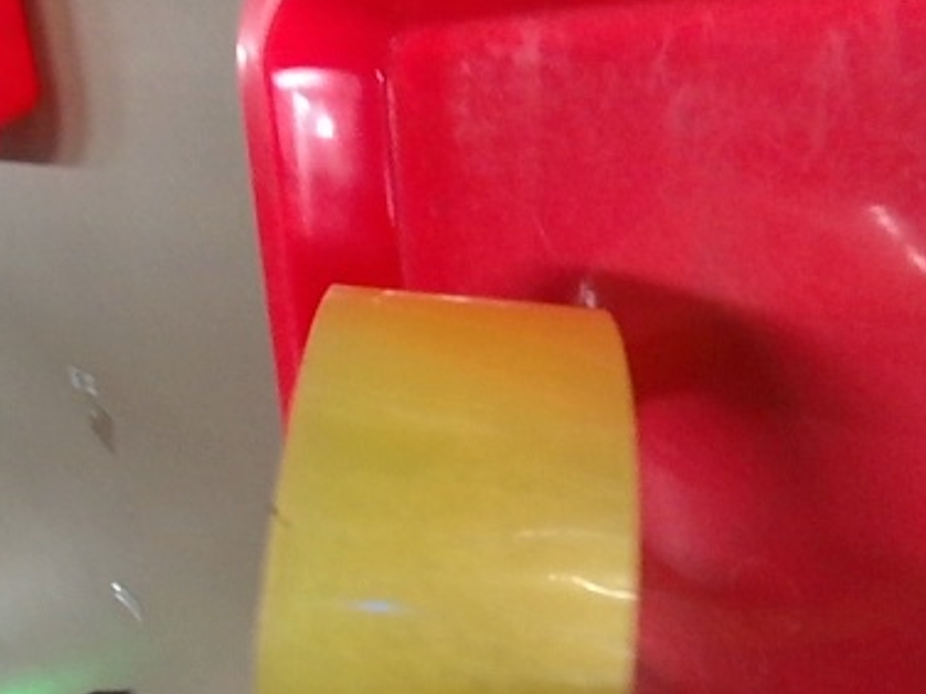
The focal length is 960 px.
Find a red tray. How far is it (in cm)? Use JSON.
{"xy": [823, 87], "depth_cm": 15.4}
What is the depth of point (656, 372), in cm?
19.7
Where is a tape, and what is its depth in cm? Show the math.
Pixel: (444, 641)
Edges: (262, 598), (635, 630)
Size in pixels = √((635 - 262)² + (630 - 598)²) = 374 px
Actual size ≈ 4.9 cm
Depth = focal length · actual size / size in pixels = 960 · 4.9 / 374 = 12.6 cm
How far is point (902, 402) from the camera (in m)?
0.16
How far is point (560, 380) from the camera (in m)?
0.14
